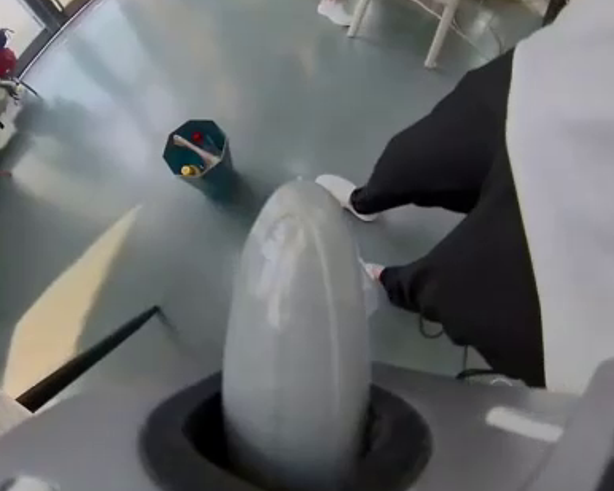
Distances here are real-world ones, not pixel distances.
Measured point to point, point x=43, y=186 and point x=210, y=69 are 47 inches apart.
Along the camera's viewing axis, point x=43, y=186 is 34 inches out.
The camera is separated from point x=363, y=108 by 42 inches.
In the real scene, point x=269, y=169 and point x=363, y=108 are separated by 22 inches, point to point.
